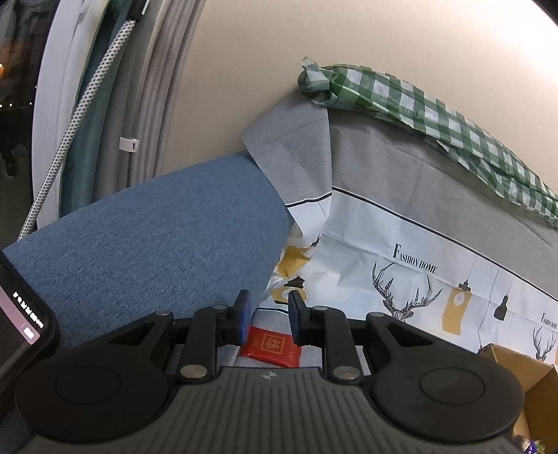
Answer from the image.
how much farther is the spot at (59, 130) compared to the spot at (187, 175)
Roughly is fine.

14 cm

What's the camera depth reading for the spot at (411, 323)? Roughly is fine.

46 cm

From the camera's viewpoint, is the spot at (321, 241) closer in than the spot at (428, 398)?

no

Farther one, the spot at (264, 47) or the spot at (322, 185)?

the spot at (264, 47)

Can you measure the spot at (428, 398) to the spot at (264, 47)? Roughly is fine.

79 cm

